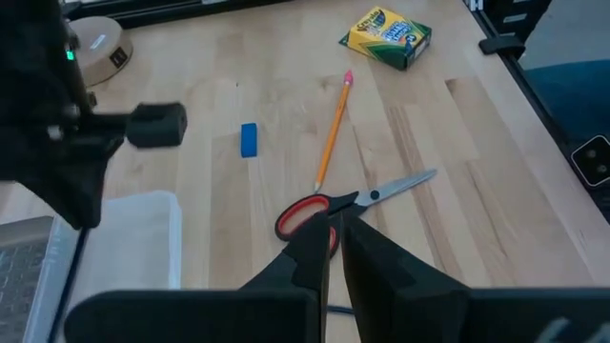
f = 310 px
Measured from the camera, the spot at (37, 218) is 341 millimeters away.
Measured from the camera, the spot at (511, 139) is 372 millimeters away.
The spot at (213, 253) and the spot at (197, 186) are 91 millimeters apart.
